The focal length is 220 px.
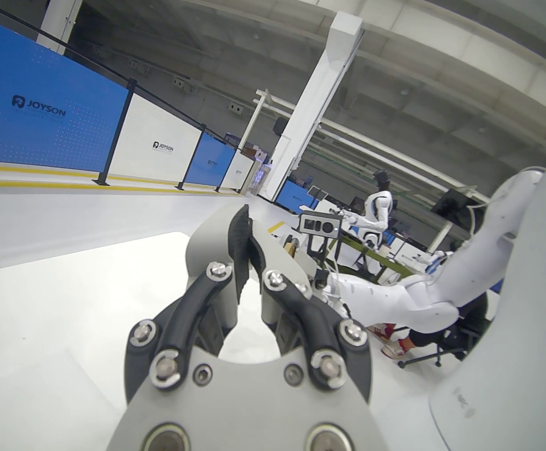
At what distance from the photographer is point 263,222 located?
431.3 cm

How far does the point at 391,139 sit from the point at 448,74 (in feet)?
8.907

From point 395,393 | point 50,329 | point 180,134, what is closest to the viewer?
point 50,329

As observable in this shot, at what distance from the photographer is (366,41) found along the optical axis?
237.42 inches

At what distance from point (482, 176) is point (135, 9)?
15.327m

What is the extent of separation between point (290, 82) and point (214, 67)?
3206 millimetres

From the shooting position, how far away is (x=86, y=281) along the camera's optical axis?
0.399m

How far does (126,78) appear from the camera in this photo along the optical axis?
1.916 m

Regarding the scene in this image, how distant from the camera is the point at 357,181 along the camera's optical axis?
8.637m

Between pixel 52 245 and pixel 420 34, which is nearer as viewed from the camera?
pixel 52 245

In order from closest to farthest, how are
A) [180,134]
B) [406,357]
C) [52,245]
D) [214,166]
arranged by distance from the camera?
[52,245] → [406,357] → [180,134] → [214,166]

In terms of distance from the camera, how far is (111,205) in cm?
186.7

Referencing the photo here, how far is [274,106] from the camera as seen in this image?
7993 mm

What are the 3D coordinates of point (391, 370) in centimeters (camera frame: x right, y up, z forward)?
(107.0, -130.1, 193.5)

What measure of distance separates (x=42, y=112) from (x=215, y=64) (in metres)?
8.997

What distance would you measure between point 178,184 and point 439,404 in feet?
12.680

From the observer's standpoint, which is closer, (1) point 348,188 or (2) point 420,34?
(2) point 420,34

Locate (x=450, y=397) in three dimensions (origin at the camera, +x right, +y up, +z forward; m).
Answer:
(0.205, -0.197, 0.239)

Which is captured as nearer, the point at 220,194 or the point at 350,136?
the point at 220,194

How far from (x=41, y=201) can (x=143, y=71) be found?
33.624 feet

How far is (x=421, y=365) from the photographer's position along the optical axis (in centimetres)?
235.7

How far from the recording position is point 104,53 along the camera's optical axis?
8548mm

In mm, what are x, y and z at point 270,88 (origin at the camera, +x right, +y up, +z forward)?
(-78, 5408, 8304)
